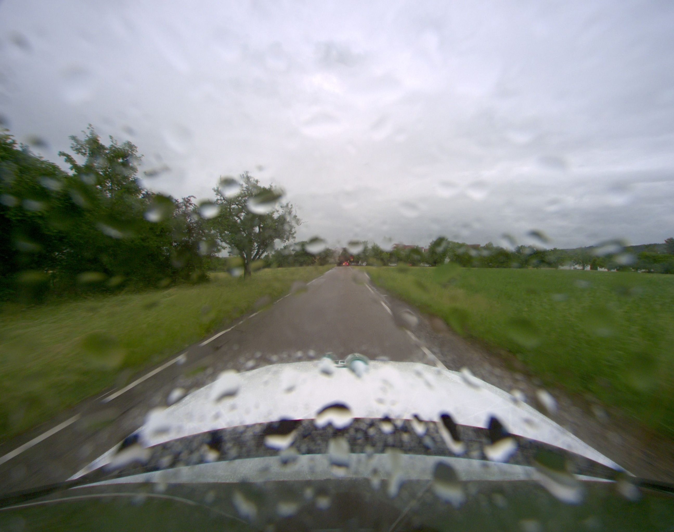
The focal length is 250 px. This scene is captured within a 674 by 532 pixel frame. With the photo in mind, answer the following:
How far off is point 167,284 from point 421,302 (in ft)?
59.2

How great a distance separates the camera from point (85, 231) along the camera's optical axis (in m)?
11.4

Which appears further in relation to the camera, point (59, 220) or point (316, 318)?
point (59, 220)

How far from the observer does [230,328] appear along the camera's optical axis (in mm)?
6194

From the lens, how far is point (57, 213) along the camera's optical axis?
8.30m

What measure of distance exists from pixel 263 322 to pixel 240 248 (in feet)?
43.6

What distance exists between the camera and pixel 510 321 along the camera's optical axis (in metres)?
5.00

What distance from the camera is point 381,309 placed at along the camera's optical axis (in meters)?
8.43

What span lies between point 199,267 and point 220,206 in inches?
234

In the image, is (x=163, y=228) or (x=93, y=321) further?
(x=163, y=228)

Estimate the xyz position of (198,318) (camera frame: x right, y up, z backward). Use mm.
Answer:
(-3428, -1258, -6012)

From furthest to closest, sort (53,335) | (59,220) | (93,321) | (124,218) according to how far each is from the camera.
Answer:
1. (124,218)
2. (59,220)
3. (93,321)
4. (53,335)

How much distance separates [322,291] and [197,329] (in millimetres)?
7742

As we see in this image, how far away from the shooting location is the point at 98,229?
12.2 meters

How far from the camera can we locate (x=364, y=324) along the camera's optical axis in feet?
21.1

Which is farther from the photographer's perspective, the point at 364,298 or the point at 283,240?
the point at 283,240

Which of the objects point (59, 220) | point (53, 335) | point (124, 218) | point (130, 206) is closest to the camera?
point (53, 335)

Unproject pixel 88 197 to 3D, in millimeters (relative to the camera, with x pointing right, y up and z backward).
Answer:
(-9962, 2607, -9898)

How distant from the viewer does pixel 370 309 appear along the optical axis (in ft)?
27.5

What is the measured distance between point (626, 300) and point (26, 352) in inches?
501

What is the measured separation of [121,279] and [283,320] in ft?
39.4

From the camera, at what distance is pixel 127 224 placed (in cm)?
1326

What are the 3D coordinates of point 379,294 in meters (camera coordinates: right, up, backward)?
(1.86, -1.47, -12.39)
